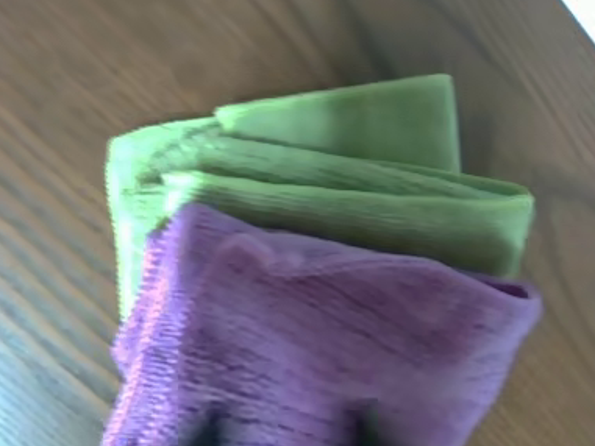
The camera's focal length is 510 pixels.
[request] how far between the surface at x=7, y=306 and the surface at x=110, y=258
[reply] 4.7 centimetres
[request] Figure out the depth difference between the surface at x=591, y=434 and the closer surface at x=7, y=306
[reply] 10.1 centimetres
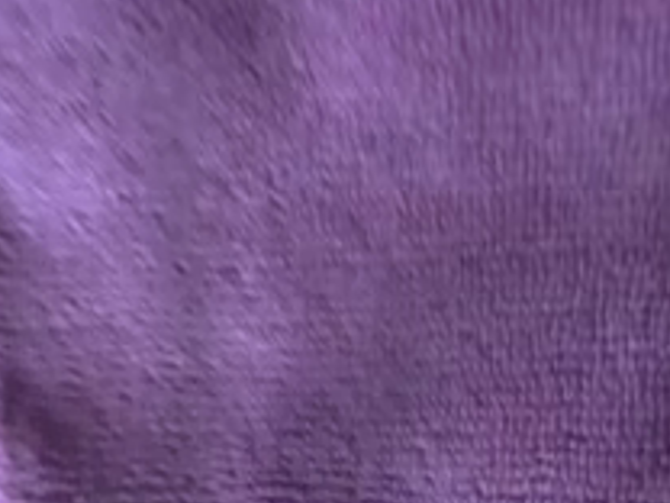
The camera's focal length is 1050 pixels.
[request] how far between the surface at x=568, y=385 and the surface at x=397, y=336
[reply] 2.0 centimetres
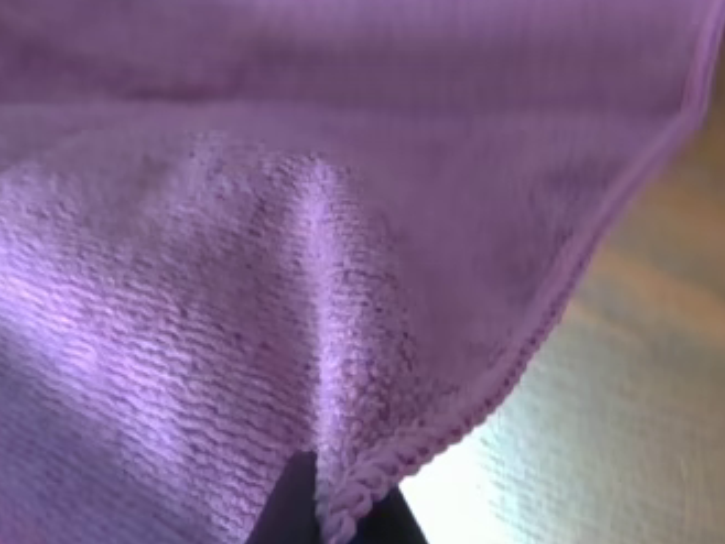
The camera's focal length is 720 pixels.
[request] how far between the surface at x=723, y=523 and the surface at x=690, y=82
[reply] 12.3 centimetres
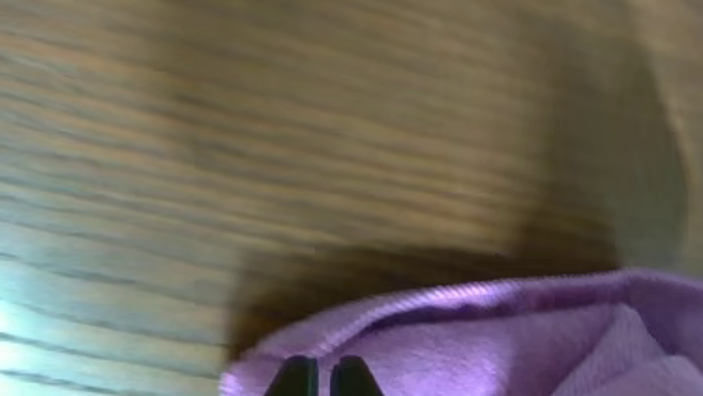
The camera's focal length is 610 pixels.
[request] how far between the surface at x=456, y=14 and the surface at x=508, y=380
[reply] 11.7 centimetres
